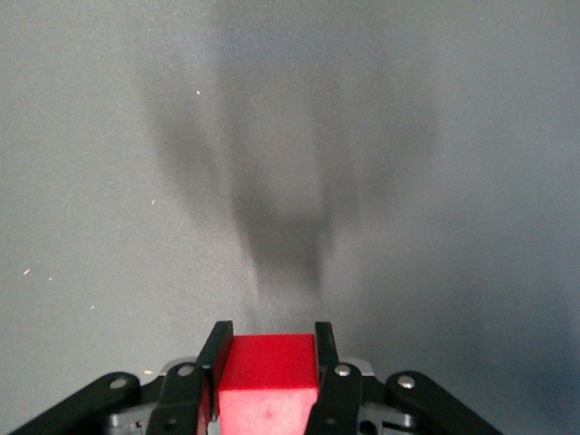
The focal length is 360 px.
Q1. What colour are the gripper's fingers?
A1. The gripper's fingers are mostly black.

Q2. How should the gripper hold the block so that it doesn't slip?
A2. Firmly, by two opposite sides

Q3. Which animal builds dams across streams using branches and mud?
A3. A beaver

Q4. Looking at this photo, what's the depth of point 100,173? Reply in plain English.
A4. 0.18 m or so.

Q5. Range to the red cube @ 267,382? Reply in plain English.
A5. The camera is 0.12 m from the red cube @ 267,382.

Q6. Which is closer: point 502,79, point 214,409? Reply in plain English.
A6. Closer: point 214,409

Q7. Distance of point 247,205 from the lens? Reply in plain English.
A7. Roughly 0.19 m from the viewpoint.

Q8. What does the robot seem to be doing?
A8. It seems to be picking up or carrying a block with its gripper.

